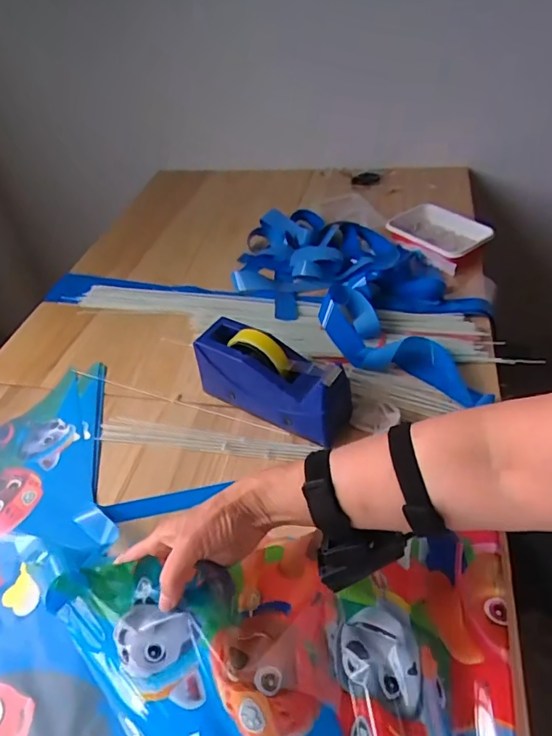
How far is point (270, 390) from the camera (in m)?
0.622
